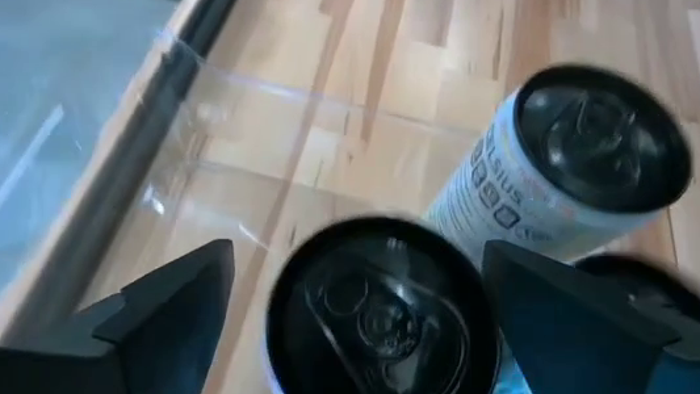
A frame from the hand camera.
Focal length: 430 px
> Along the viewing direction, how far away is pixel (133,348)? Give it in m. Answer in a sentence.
From where the picture was taken, pixel (133,348) is about 0.060 m away.
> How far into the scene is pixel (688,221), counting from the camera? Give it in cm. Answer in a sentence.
The depth of pixel (688,221) is 31.5 cm.
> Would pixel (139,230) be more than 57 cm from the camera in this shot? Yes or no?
No
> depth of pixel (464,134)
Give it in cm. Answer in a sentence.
From the lens, pixel (464,134) is about 32.5 cm away.
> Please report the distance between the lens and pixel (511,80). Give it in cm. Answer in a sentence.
The depth of pixel (511,80) is 35.5 cm.
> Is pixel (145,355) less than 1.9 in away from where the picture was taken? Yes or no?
No
